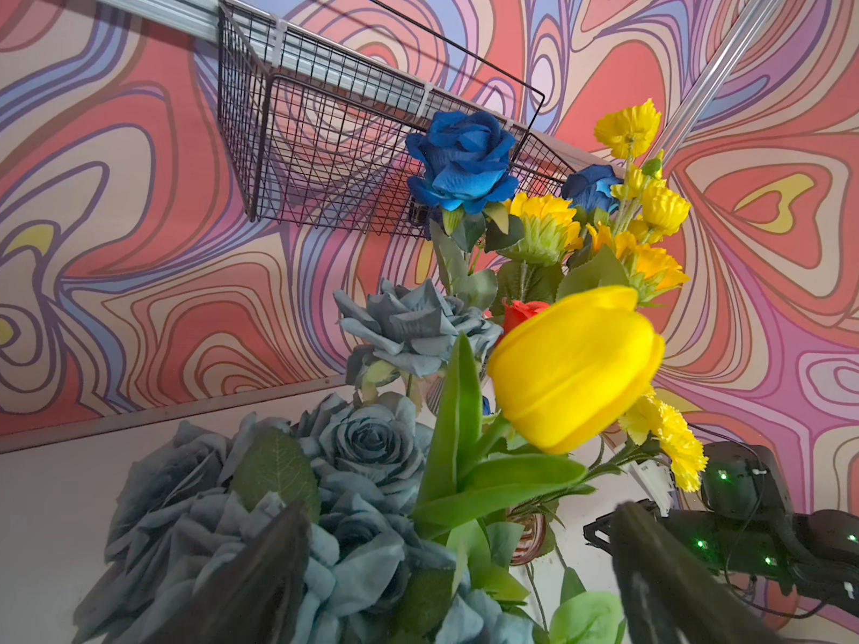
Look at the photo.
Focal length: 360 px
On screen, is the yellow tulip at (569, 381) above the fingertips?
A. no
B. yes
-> B.
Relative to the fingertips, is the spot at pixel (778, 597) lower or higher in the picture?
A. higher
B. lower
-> B.
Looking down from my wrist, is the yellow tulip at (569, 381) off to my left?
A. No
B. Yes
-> A.
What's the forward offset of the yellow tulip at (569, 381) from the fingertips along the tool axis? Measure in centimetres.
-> 0.8 cm
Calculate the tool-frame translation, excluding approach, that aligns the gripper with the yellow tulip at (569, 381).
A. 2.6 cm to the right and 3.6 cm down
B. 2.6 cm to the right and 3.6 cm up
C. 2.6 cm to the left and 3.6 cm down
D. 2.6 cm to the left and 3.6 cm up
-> B.
